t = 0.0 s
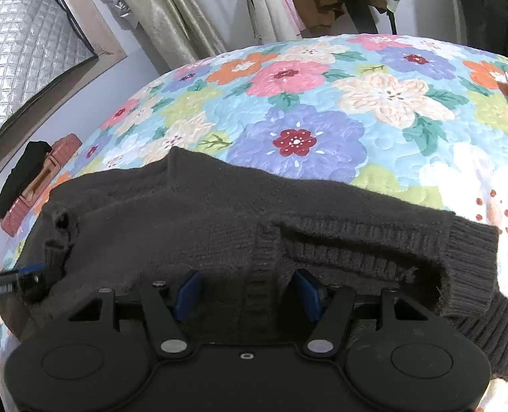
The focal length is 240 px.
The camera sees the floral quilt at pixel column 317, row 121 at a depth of 27.6 cm.
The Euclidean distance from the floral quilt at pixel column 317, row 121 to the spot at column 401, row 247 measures 20.9 cm.
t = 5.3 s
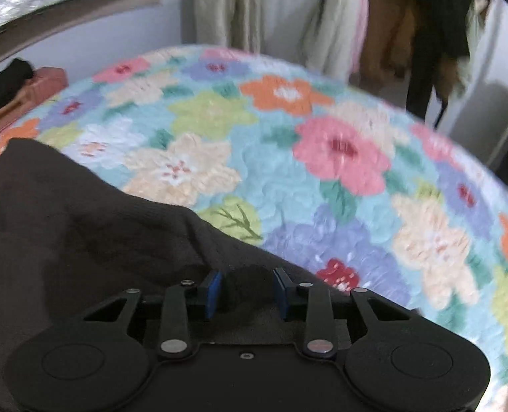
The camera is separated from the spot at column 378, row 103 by 48.6 cm.
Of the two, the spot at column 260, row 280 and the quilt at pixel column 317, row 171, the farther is the quilt at pixel column 317, row 171.
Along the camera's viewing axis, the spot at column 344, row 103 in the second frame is 45.1 cm out.
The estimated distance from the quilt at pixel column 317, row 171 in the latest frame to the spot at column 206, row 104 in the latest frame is 23.1 cm.
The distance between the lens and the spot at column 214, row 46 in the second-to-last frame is 113.8 cm.
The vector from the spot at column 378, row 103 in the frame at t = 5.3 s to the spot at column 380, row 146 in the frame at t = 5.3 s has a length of 20.9 cm.
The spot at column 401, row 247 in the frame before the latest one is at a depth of 10.5 cm.
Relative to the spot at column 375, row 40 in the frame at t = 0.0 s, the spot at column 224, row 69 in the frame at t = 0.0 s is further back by 14.4 cm.
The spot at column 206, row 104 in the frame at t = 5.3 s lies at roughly 39.7 cm from the camera.
